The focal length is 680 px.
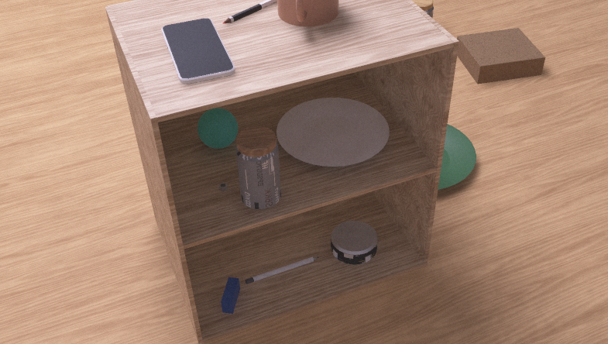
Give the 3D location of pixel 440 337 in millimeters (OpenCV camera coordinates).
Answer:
(224, 271, 1115)

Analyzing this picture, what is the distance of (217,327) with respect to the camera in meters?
1.13

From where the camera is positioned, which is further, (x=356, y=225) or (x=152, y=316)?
(x=356, y=225)

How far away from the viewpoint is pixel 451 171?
141.2cm

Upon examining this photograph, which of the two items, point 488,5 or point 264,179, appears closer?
point 264,179

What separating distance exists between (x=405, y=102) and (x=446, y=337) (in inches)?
15.40

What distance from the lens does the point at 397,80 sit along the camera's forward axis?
112.4cm

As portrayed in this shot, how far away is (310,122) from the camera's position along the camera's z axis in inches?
46.00

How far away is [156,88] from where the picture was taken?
33.92 inches

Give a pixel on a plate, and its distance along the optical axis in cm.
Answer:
[332,132], 114.7 cm

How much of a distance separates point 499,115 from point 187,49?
0.89m

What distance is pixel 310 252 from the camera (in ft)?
4.11

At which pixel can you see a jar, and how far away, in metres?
(258, 167), 0.954 metres

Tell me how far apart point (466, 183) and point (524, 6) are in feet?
2.65

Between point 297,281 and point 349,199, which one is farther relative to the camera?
point 349,199

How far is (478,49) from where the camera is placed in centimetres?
168.6

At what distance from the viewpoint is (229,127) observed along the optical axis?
1090mm

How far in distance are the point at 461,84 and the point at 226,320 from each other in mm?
872

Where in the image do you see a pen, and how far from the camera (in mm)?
(280,270), 1212 mm

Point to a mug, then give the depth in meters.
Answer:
[307,4], 0.948 meters

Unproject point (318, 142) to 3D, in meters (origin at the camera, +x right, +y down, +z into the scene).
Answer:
(0.024, -0.048, 1.126)
